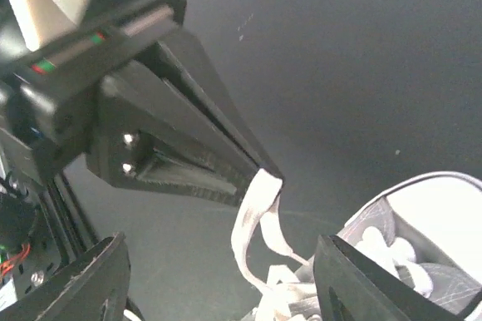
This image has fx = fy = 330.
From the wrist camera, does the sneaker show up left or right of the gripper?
Hmm, right.
